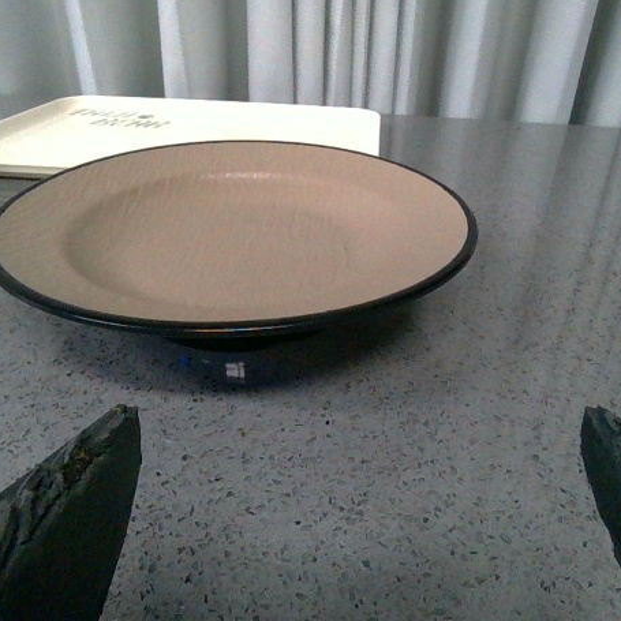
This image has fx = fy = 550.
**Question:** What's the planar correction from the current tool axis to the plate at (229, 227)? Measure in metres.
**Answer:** Left 0.051 metres / down 0.050 metres.

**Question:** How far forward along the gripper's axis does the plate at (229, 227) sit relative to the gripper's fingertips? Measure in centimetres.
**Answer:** 21.4 centimetres.

